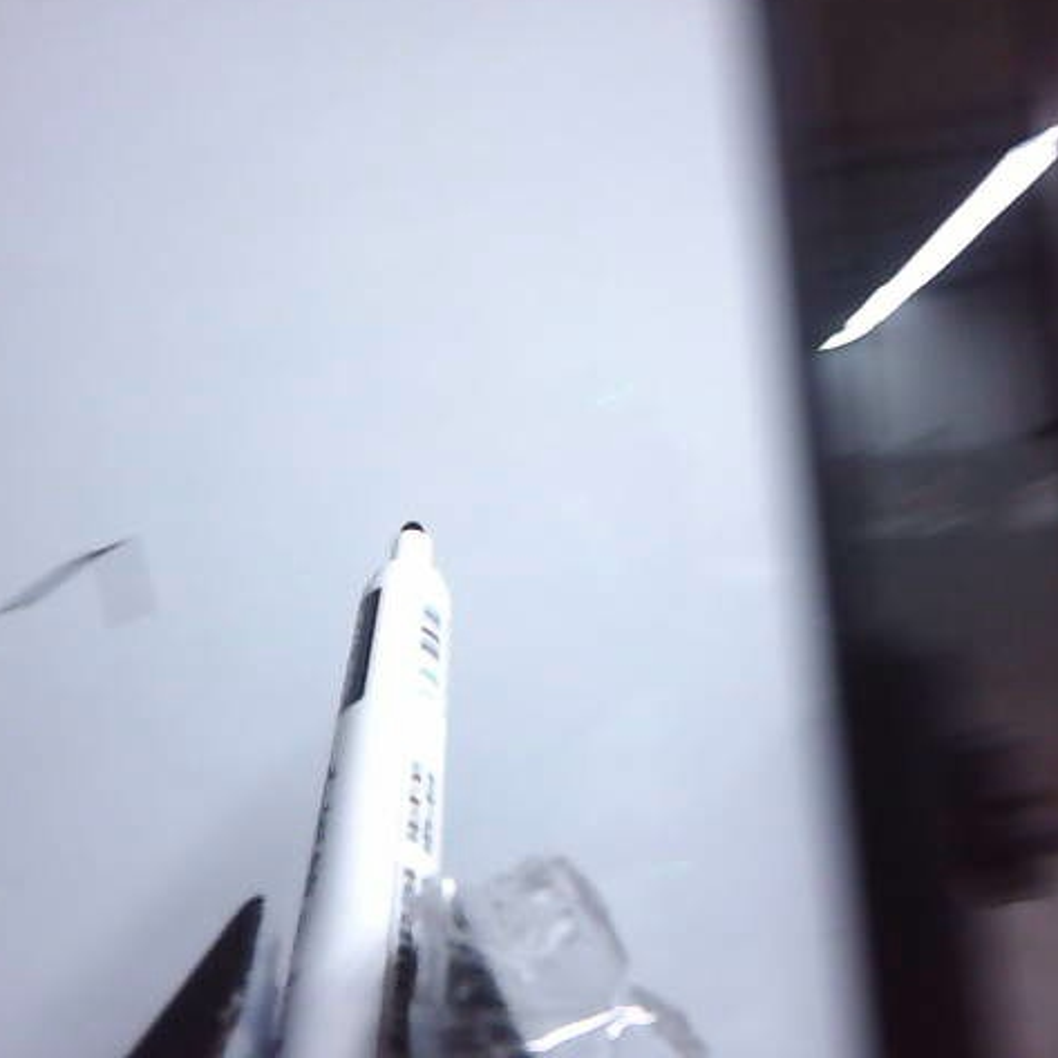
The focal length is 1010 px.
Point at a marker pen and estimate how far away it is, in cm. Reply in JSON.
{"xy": [379, 822], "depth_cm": 11.4}
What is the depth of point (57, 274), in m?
0.356
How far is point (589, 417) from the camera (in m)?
0.325
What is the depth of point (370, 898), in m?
0.104
